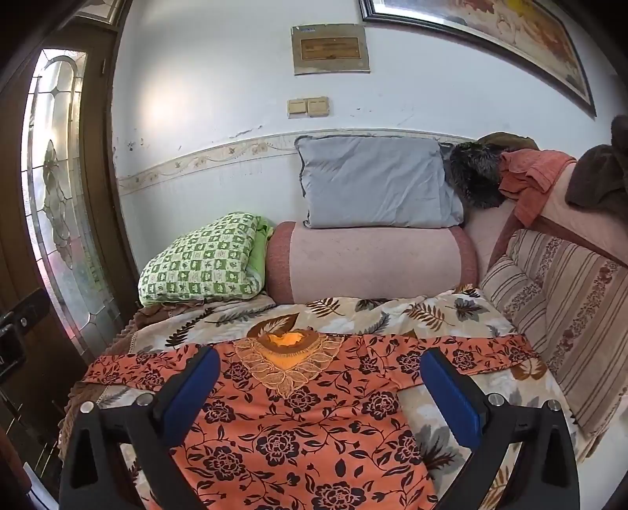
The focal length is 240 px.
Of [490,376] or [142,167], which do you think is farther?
[142,167]

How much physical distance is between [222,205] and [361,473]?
1.092 m

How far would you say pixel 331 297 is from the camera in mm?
817

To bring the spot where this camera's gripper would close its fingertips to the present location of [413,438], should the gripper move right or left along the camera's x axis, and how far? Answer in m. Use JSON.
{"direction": "right", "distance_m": 0.166}

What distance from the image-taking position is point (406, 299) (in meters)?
0.773

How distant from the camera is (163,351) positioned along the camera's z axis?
0.580m

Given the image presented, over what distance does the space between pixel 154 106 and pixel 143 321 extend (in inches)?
41.74

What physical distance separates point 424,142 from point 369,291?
63.2 cm

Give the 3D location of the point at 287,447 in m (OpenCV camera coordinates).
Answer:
(-0.051, 0.296, 0.338)

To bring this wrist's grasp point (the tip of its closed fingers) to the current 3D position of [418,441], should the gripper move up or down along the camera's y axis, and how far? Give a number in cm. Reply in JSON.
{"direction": "down", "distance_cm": 26.3}

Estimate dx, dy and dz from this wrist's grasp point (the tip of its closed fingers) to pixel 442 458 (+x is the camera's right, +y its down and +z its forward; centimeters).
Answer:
(21.5, 28.1, 15.6)

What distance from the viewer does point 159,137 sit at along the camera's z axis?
86.4 cm

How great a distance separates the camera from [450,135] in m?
0.830

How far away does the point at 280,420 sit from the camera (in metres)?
0.394

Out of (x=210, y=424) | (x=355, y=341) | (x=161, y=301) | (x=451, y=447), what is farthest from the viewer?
(x=161, y=301)

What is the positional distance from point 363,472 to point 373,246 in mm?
680

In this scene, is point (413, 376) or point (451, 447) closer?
point (451, 447)

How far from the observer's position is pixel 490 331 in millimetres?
562

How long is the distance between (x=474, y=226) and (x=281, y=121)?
3.055 ft

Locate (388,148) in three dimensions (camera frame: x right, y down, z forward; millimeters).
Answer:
(268, -483, 795)

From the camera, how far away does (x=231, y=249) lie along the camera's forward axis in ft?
2.549

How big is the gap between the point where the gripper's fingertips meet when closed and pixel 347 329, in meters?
0.547

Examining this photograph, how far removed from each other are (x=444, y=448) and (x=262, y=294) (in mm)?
712

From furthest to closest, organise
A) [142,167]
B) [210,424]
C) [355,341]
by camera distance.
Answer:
[142,167], [355,341], [210,424]

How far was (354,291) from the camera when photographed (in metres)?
0.808

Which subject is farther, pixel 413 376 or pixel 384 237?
pixel 384 237

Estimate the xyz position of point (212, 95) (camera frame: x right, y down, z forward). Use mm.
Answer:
(-479, -824, 792)
